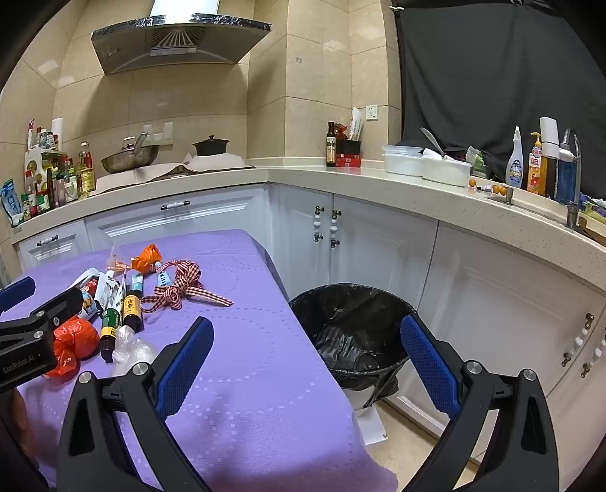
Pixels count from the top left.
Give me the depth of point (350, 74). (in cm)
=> 106.8cm
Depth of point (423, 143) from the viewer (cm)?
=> 91.3cm
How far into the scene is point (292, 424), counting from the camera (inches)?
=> 5.3in
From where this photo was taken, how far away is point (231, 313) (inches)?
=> 9.8in
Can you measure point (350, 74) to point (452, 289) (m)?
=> 1.325m
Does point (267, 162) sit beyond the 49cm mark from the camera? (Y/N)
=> Y
